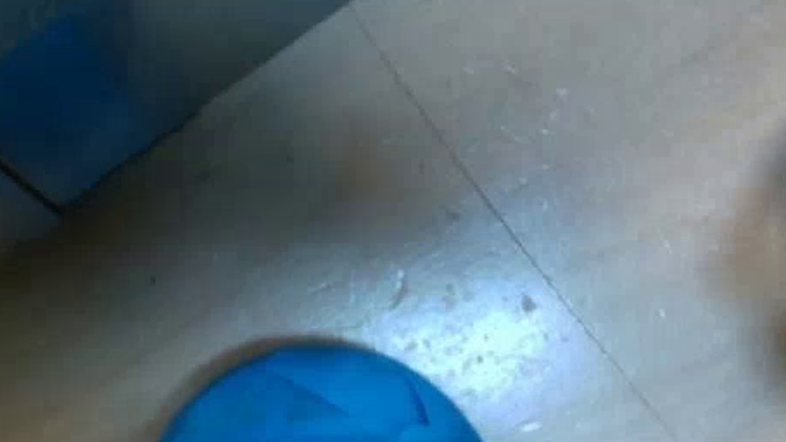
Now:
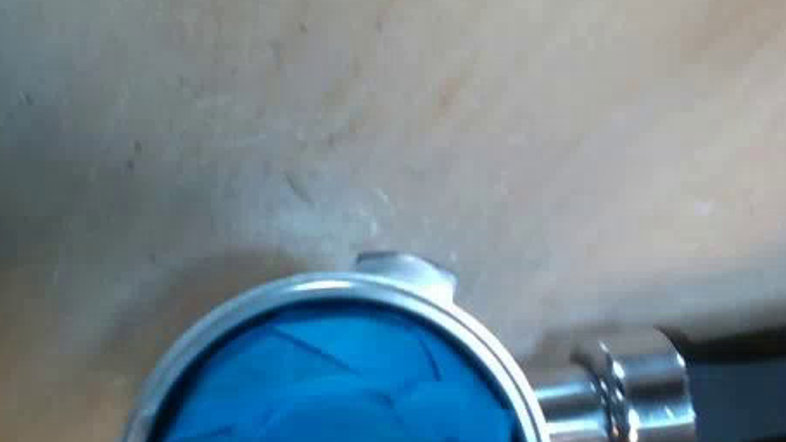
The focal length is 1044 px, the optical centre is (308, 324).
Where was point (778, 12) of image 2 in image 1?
out of view
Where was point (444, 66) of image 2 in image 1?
out of view
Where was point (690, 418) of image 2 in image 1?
out of view
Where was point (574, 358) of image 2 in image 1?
out of view
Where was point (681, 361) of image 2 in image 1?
out of view
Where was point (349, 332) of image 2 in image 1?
moved
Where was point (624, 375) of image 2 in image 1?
out of view
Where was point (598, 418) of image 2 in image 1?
out of view
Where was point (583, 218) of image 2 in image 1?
out of view
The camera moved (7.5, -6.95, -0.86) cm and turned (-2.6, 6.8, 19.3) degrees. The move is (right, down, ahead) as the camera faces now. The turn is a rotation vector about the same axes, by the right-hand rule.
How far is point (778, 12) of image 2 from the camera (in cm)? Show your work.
Same point in image 1: out of view, so can't triangulate
Depth by eye ≈ 19.1 cm
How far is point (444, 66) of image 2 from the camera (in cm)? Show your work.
Same point in image 1: out of view, so can't triangulate
Depth by eye ≈ 18.0 cm
